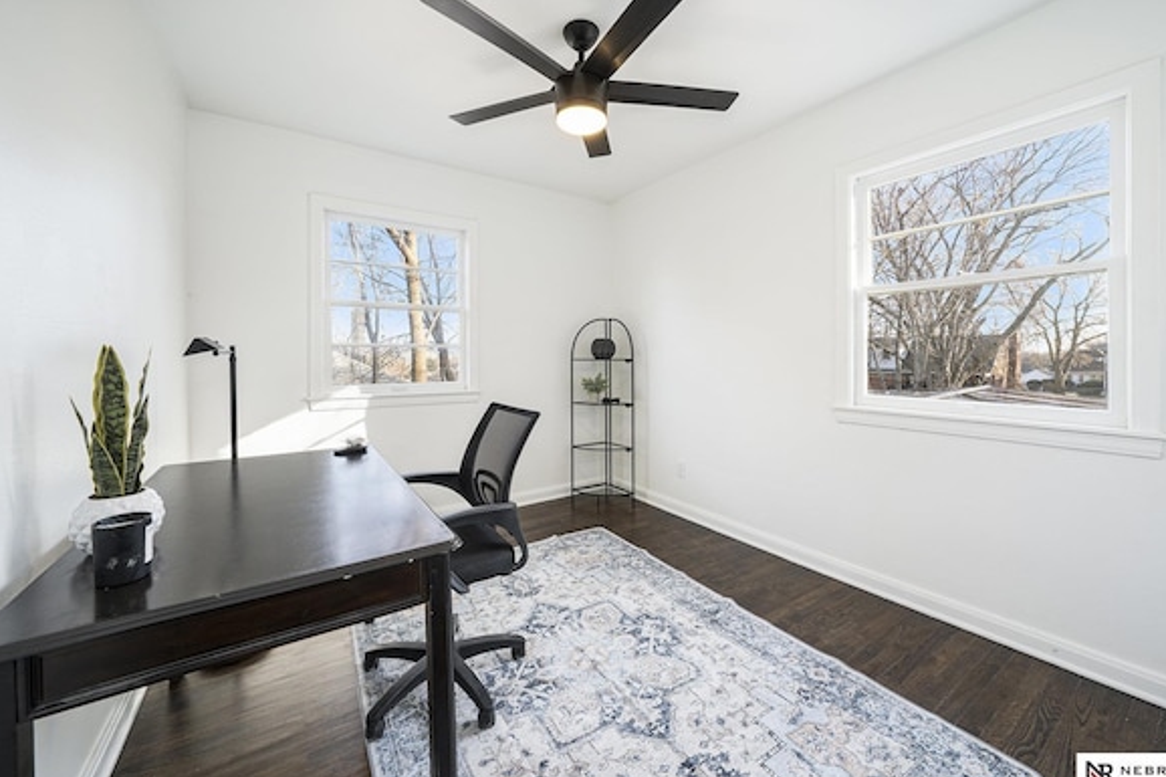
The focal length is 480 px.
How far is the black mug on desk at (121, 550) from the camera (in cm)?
91.1
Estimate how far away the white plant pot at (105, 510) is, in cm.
100.0
